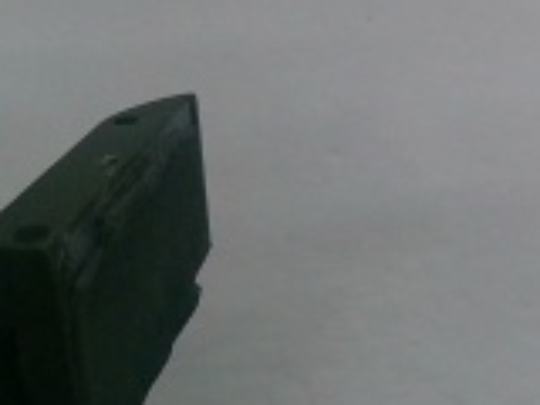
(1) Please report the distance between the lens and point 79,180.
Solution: 0.079 m
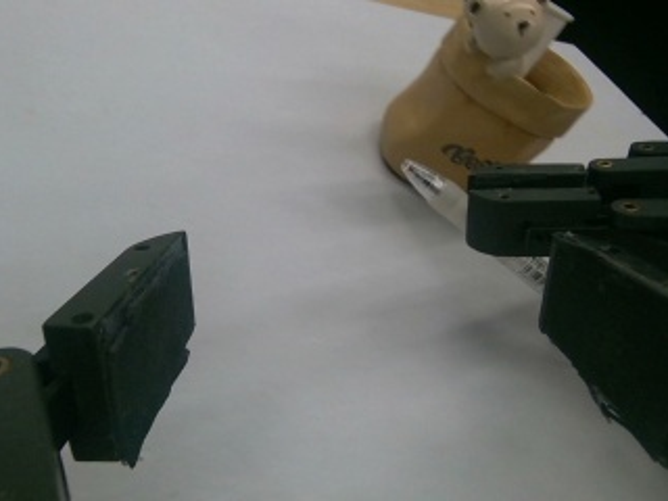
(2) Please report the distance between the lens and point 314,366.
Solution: 0.166 m
